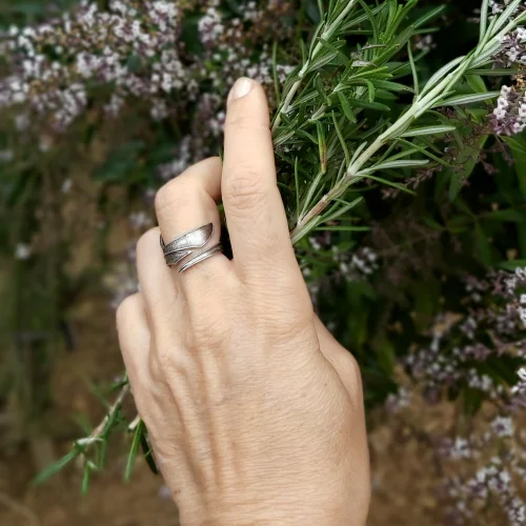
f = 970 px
Q: Can you tell how far the leaf located at (396, 165) is from the camera, in centimeters? Use a full sentence.
A: The leaf located at (396, 165) sits 34 centimeters from the camera.
Q: I want to know how far the silver ring located at (190, 247) is from the camera. Use centimeters. Use a full sentence.
A: The camera sees the silver ring located at (190, 247) at a depth of 35 centimeters.
Q: What's the depth of point (341, 445) in this frame, in centimeters? Use a full sentence.
A: Along the camera's viewing axis, point (341, 445) is 36 centimeters out.
Q: So how far away from us is point (258, 292) in this picture, in centimeters? Use a full sentence.
A: The estimated depth of point (258, 292) from the camera is 35 centimeters.
Q: Checking: how far is point (215, 337) from my camera right now, in centimeters? Use a full sentence.
A: Point (215, 337) appears at a camera distance of 35 centimeters.
Q: Is point (239, 136) less than 70 centimeters from the camera? True or false?
A: True
